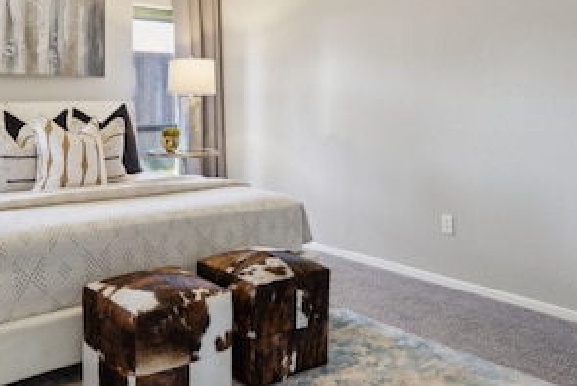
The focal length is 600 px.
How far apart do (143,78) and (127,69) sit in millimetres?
231

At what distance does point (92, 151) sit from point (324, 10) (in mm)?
2110

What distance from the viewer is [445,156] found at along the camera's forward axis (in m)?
3.95

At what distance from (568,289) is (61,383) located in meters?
2.67

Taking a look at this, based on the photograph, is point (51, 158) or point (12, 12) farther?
point (12, 12)

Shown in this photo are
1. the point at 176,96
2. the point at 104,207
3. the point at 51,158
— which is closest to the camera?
the point at 104,207

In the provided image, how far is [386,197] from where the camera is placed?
431 cm

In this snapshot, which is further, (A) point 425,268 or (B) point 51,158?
(A) point 425,268

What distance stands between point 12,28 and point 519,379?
3872mm

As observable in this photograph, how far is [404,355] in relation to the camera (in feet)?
9.84

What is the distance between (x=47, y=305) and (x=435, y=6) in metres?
2.92

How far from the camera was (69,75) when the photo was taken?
4.53 meters

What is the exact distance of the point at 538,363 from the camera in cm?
299

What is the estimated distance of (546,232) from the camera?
11.7 ft

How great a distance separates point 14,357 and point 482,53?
3.00 m

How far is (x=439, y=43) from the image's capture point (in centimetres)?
386

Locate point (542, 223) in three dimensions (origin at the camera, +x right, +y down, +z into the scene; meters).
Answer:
(1.41, 0.14, 3.58)

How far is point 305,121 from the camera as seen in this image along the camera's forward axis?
15.7 feet

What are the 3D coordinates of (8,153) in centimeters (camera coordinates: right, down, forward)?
(-162, -23, 330)

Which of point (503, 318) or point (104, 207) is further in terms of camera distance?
point (503, 318)

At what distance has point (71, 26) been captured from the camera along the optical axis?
447 centimetres

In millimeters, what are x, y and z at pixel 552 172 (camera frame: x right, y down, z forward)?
(1447, -137, 3494)

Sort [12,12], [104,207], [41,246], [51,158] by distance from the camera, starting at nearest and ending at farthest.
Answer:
1. [41,246]
2. [104,207]
3. [51,158]
4. [12,12]
